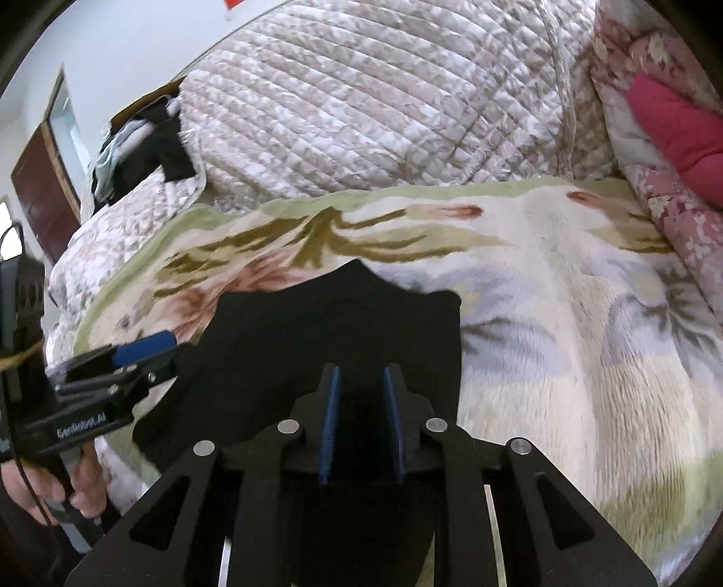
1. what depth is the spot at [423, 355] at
15.4 cm.
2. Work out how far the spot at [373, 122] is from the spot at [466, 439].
47.5 cm.
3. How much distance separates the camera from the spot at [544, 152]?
32.8 cm.
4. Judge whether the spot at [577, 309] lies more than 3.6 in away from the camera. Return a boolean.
True
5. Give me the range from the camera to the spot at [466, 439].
7.0 cm.
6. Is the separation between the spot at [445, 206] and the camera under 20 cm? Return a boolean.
False
